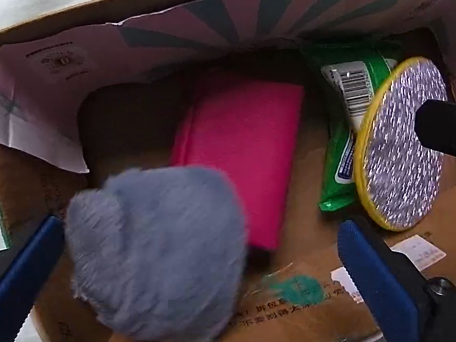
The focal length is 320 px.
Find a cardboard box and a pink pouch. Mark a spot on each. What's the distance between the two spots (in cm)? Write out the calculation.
Cardboard box: at (294, 317), depth ≈ 13.0 cm
Pink pouch: at (238, 128), depth ≈ 16.9 cm
Gap in the image plane ≈ 9.3 cm
Depth gap = 16.9 - 13.0 = 3.9 cm
Distance = √(gap in the image plane² + depth gap²) = √(9.3² + 3.9²) = 10.1 cm
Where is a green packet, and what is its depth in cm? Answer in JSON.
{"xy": [353, 71], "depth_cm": 16.8}
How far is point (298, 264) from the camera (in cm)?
17.9
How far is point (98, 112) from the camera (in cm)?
19.5
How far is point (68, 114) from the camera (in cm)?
17.9
